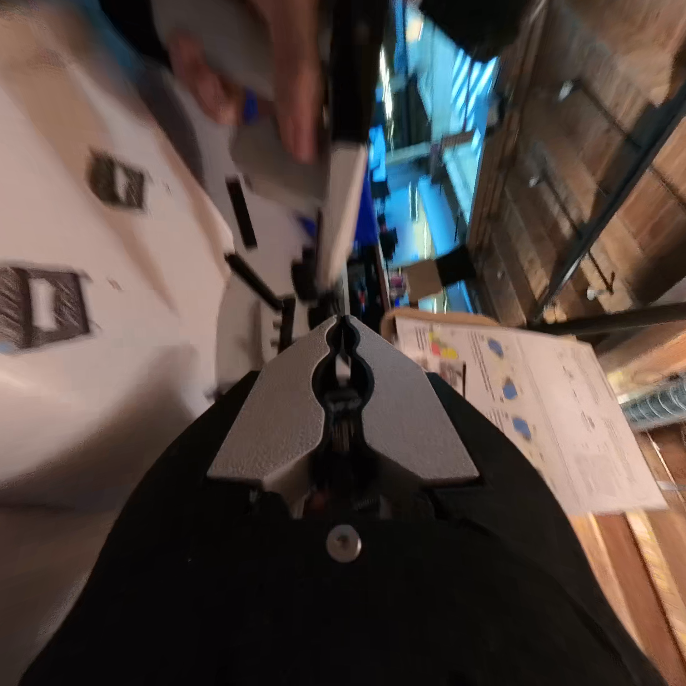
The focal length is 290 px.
Input: Estimate depth: pixel 416,373. (Unit: cm) A rough figure will do. Spell it out.
Output: nine centimetres
Input: Work out whether pixel 131,170 or pixel 358,137 is the more distant one.
Output: pixel 131,170
Input: Is pixel 637,280 farther from the camera than pixel 667,62?
Output: yep
Input: Let me know the depth of pixel 655,43. (Unit: cm) A rough figure will do. Spell it out.
Output: two hundred fifty-two centimetres
Input: Estimate how far from the lens pixel 638,41 is. (Unit: cm) A rough figure will do. Spell it out.
Output: two hundred sixty centimetres
Input: For the log: distance between pixel 655,43 and pixel 667,62 (cm)? A rough figure will do. Spell it out.
Output: thirty centimetres
